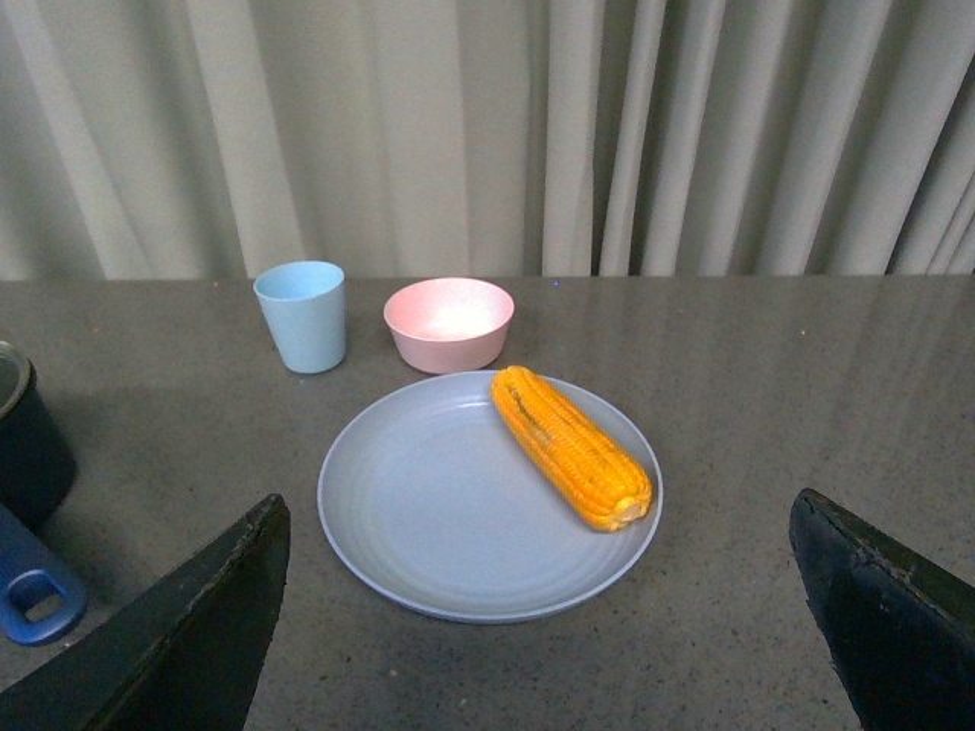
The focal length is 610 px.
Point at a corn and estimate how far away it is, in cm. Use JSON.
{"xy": [604, 483], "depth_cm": 37.2}
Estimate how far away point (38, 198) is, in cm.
70.4
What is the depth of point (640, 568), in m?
0.371
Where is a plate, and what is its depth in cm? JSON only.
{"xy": [437, 510], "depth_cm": 40.7}
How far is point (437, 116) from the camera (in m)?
0.606
